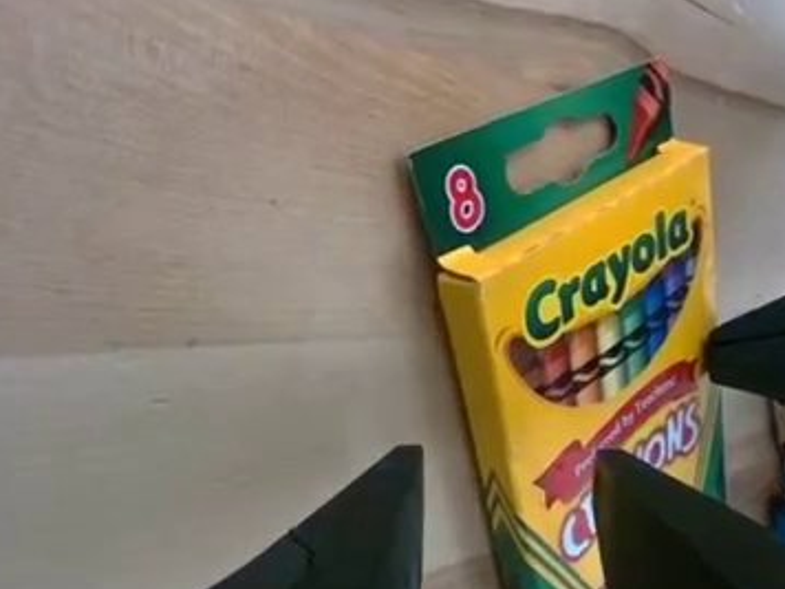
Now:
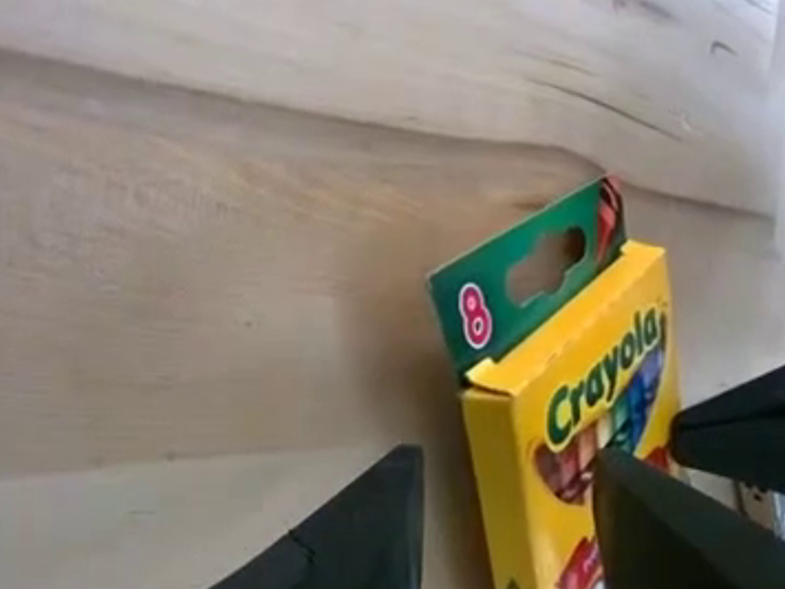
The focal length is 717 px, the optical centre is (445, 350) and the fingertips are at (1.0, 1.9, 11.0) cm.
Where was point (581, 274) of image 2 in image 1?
[605, 167]
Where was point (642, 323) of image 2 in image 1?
[667, 225]
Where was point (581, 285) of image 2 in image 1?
[603, 179]
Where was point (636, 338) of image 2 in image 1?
[656, 240]
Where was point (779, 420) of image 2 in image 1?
out of view
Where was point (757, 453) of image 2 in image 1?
out of view
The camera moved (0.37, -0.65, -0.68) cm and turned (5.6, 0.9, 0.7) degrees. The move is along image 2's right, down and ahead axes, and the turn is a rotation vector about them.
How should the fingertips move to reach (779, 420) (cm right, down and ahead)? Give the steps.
Same point in image 1: out of view, so can't triangulate
Depth: about 15.7 cm
Right of the camera = (x - centre x) * depth / focal length = (779 - 445) * 15.7 / 717 = 7.3 cm
Down from the camera = (y - centre y) * depth / focal length = (420 - 350) * 15.7 / 717 = 1.5 cm
From the fingertips = (right, down, depth) - fingertips = (7.3, 1.5, 15.7) - (1.0, 1.9, 11.0) = (6.3, -0.4, 4.7) cm
Would closing now pinch that exact spot? no
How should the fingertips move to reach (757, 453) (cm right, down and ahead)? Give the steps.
Same point in image 1: out of view, so can't triangulate
Depth: about 15.6 cm
Right of the camera = (x - centre x) * depth / focal length = (757 - 445) * 15.6 / 717 = 6.8 cm
Down from the camera = (y - centre y) * depth / focal length = (453 - 350) * 15.6 / 717 = 2.2 cm
From the fingertips = (right, down, depth) - fingertips = (6.8, 2.2, 15.6) - (1.0, 1.9, 11.0) = (5.8, 0.3, 4.6) cm
Would closing now pinch that exact spot? no
